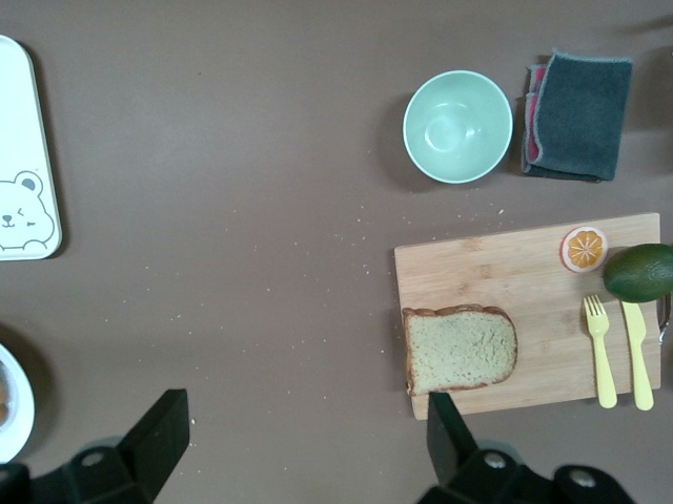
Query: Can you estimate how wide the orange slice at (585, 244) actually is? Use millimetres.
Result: approx. 58 millimetres
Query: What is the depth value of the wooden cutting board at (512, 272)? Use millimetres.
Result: approx. 513 millimetres
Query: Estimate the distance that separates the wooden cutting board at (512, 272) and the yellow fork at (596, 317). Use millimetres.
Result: approx. 121 millimetres
